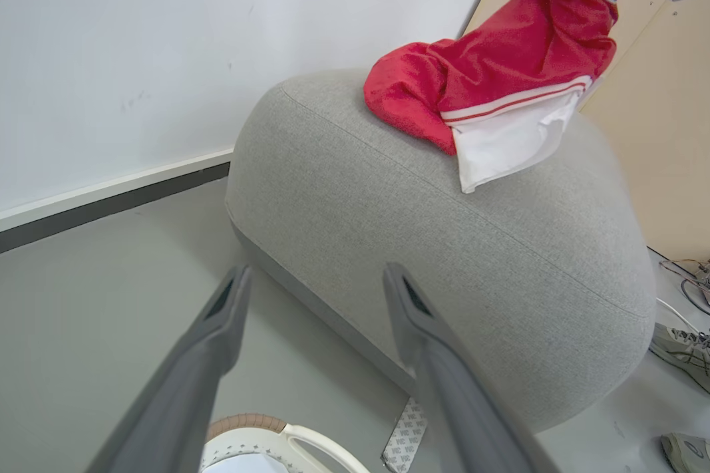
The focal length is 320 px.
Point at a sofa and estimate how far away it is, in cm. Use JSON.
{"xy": [450, 259], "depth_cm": 33.9}
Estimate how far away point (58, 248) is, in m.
0.517
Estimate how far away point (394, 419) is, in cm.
49.2
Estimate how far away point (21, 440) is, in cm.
33.5
